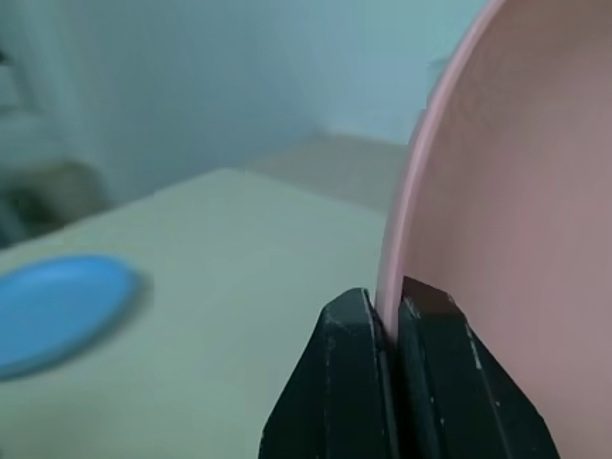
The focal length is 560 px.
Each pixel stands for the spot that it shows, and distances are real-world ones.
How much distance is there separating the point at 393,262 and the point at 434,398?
0.080 ft

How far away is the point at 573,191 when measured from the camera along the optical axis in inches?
5.15

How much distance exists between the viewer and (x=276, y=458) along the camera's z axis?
6.0cm

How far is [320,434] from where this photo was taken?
0.061 metres

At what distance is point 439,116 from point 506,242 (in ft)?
0.150

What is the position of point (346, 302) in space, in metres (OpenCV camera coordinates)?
(0.006, 0.011, 0.081)

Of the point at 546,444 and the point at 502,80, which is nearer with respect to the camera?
the point at 546,444

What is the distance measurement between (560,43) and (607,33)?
0.017 metres

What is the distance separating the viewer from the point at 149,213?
0.803 m

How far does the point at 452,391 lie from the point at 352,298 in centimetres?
2.3

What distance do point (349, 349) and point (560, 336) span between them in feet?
0.253

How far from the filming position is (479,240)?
11.7cm

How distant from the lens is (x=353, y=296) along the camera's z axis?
8.3 centimetres

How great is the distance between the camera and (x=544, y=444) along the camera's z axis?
60mm

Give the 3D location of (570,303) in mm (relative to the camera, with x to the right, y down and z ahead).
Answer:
(62, 17, 128)

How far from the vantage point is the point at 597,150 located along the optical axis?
13.4 centimetres

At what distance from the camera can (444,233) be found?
0.361ft

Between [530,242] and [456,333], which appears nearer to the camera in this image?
[456,333]

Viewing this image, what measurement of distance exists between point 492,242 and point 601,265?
0.117ft

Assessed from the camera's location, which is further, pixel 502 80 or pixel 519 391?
pixel 502 80

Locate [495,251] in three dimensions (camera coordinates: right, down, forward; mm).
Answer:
(41, 5, 119)
